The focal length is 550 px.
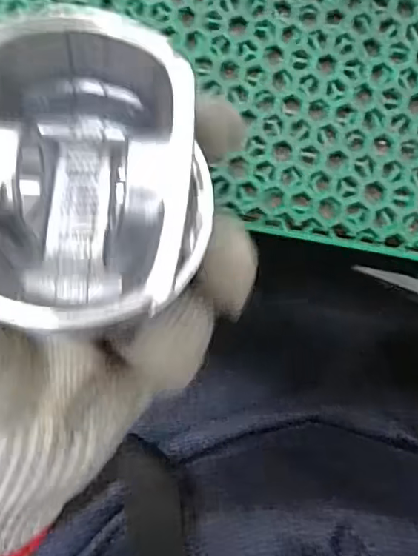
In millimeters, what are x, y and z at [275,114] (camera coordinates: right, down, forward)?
(29, -72, 231)

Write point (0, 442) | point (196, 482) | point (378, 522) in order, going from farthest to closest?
point (196, 482), point (378, 522), point (0, 442)

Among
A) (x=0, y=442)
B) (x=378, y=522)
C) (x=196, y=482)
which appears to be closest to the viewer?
(x=0, y=442)

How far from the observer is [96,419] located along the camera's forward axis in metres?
0.180

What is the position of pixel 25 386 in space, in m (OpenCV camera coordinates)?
(-0.051, 0.029, 0.157)

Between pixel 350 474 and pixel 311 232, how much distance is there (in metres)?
0.178

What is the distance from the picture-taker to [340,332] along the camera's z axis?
17.68 inches

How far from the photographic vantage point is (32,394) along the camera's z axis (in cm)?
16.0

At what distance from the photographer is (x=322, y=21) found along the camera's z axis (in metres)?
0.230

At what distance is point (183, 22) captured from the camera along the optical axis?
232mm

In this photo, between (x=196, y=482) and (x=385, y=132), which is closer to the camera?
(x=385, y=132)

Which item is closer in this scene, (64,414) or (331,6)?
(64,414)

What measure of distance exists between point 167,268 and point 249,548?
0.220 metres

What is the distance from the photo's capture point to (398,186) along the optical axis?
22.9 cm

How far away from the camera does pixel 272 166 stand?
23.2cm

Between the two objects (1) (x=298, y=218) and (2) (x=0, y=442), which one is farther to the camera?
(1) (x=298, y=218)

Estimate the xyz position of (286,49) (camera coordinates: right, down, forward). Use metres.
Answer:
(0.035, -0.102, 0.231)

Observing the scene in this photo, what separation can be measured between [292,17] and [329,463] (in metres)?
0.262

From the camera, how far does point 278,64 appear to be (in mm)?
231

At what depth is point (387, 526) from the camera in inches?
11.59

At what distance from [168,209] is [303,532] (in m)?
0.226

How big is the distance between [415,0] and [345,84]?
0.048 meters

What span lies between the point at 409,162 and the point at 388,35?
5.8 centimetres
